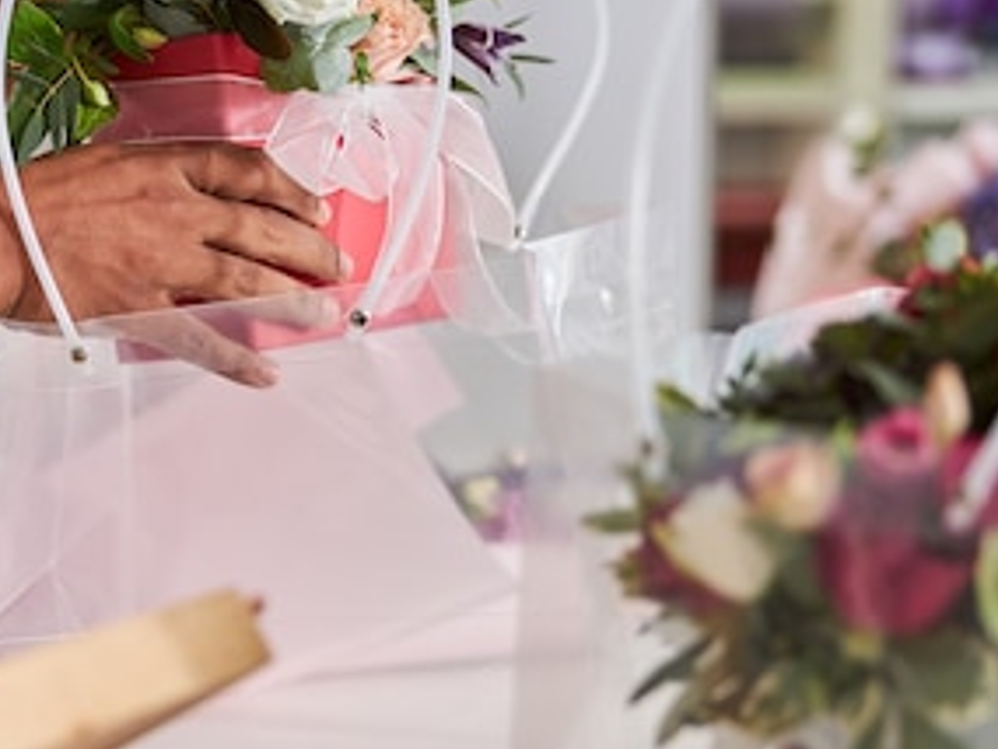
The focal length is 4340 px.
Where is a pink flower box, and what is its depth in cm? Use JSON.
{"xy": [250, 117], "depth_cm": 173.6}
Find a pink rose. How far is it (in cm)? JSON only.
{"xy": [887, 575], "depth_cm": 130.8}
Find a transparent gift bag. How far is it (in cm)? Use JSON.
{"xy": [285, 488], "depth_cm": 168.4}
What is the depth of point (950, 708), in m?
1.32
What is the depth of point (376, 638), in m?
1.69
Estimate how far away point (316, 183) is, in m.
1.71
